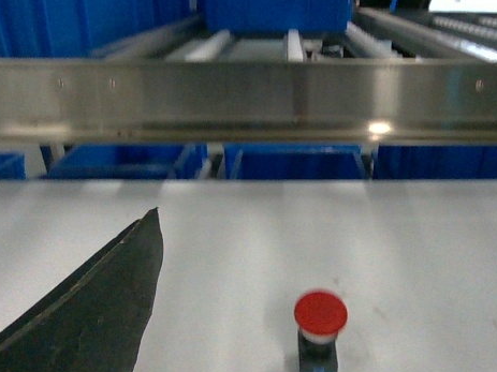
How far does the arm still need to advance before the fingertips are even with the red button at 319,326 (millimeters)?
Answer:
about 113 mm
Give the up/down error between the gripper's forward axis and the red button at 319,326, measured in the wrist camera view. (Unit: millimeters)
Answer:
down 190 mm
